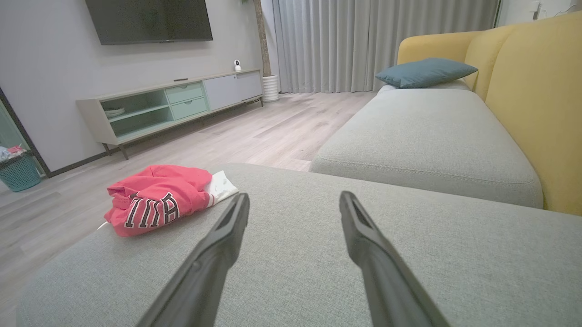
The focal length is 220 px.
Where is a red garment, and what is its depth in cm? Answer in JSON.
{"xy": [158, 195], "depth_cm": 36.0}
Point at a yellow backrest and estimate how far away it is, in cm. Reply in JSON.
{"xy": [534, 96], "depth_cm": 61.5}
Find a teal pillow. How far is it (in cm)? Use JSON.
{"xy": [421, 74], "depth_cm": 138.2}
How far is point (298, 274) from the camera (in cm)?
26.2
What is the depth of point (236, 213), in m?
0.093
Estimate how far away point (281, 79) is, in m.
4.116
